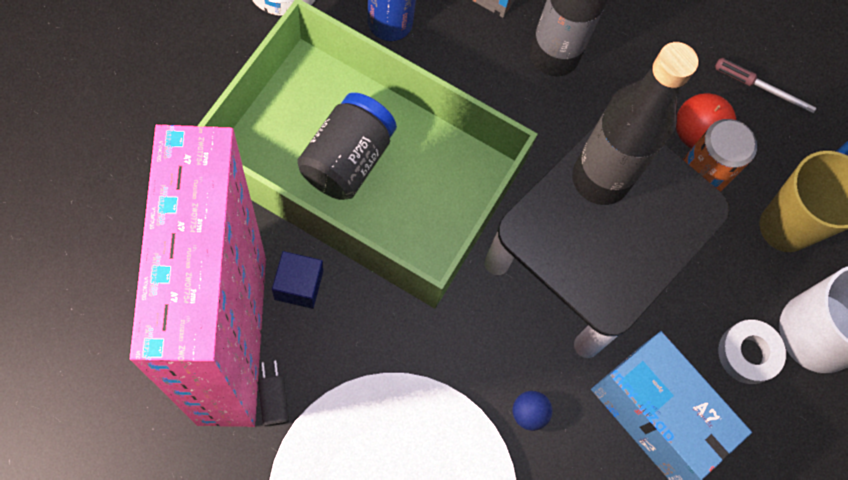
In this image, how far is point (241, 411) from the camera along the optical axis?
0.854m

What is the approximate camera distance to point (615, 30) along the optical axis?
1132 millimetres

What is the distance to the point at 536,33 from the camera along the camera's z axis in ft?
3.522

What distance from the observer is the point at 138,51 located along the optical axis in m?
1.073

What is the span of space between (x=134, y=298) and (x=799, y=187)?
0.721 m

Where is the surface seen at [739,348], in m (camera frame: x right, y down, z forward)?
(0.331, 0.114, 0.993)

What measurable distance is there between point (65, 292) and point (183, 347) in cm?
38.5

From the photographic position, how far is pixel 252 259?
34.34 inches

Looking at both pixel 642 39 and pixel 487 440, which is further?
pixel 642 39

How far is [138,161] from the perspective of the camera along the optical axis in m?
1.029

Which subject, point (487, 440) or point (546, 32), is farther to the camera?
point (546, 32)

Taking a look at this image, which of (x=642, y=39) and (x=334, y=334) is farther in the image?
(x=642, y=39)

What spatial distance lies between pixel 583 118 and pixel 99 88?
54.6 cm

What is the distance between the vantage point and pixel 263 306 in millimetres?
987

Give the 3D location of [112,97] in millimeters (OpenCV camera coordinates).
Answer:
(-346, -158, 1051)

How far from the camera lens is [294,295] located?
954 mm

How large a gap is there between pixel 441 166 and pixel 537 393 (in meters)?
0.274

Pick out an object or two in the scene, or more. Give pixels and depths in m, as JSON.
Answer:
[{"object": "block", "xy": [297, 280], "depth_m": 0.956}]
